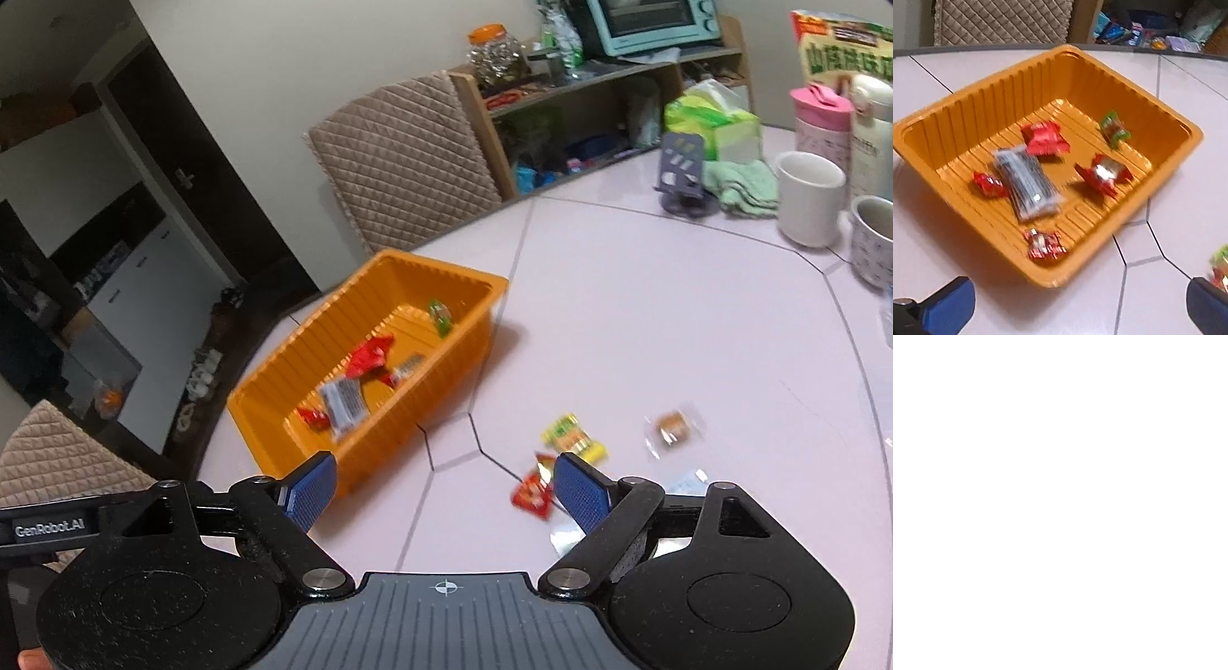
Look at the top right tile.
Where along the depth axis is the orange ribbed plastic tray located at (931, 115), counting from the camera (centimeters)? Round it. 34
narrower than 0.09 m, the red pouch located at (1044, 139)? yes
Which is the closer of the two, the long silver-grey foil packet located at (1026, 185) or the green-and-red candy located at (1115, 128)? long silver-grey foil packet
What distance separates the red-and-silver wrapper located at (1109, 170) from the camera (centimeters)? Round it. 38
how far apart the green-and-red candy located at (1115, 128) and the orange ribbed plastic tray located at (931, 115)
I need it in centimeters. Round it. 22
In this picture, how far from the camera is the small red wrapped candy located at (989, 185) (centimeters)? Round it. 36
